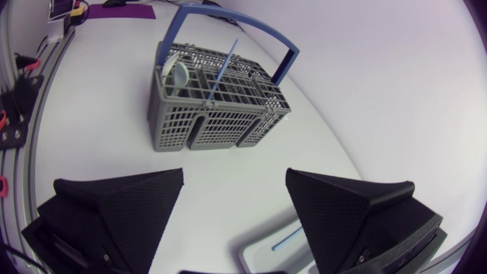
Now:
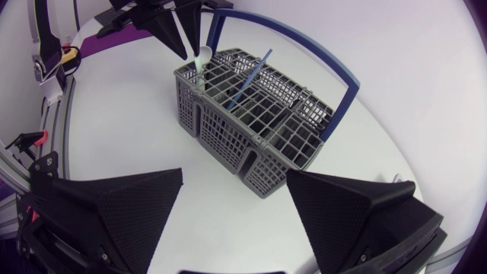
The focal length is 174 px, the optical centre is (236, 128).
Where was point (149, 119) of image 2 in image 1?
[128, 76]
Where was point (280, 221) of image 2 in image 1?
[220, 186]
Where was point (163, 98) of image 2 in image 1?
[145, 65]
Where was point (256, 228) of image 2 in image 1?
[195, 185]
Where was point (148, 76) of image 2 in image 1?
[138, 46]
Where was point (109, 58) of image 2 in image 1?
[109, 25]
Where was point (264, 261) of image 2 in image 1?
[197, 220]
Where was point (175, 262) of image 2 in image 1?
hidden
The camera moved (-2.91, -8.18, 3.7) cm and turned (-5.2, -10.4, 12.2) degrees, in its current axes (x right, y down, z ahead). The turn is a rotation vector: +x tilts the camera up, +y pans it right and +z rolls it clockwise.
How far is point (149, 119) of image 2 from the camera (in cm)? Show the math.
Match in image 1: (128, 76)
Lens distortion: too large to triangulate
Estimated depth ~ 31.4 cm
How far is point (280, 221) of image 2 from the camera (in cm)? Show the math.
Match in image 1: (220, 186)
Lens distortion: too large to triangulate
Estimated depth ~ 24.4 cm
